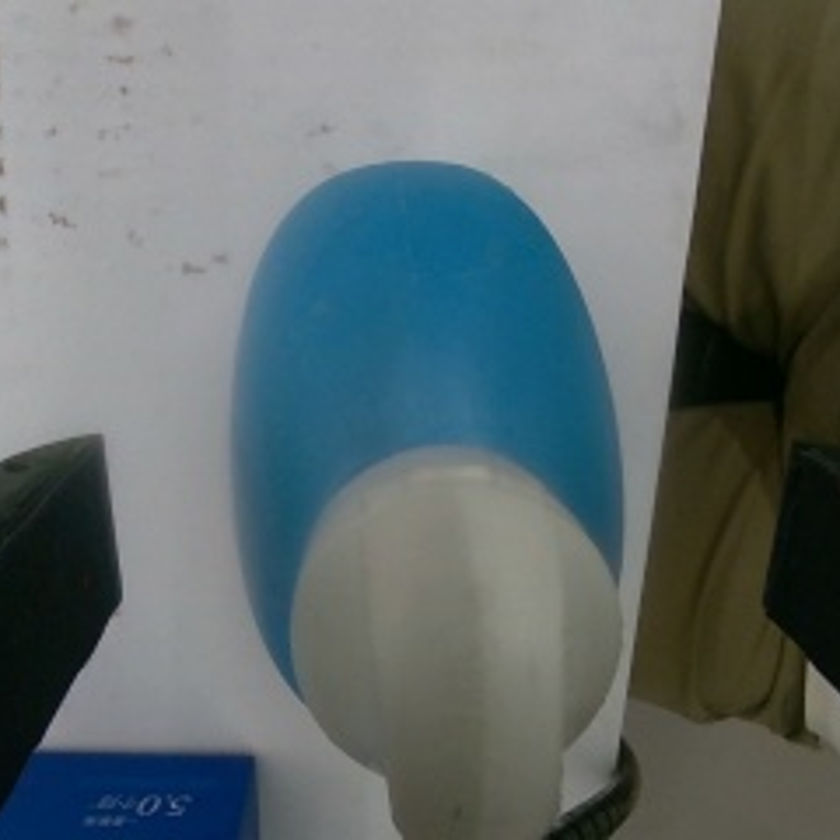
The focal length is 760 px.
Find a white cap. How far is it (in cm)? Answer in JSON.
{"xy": [460, 614], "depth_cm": 6.8}
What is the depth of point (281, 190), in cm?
24.7
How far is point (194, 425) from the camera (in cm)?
26.3
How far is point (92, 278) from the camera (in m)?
0.251
